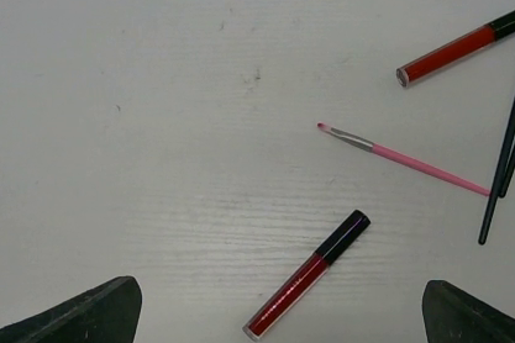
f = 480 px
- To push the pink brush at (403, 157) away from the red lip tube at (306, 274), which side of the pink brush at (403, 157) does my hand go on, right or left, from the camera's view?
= left
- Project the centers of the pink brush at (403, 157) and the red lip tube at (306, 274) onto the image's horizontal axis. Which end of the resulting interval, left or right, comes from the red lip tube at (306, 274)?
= left
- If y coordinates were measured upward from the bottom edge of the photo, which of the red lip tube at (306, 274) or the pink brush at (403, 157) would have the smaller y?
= the red lip tube
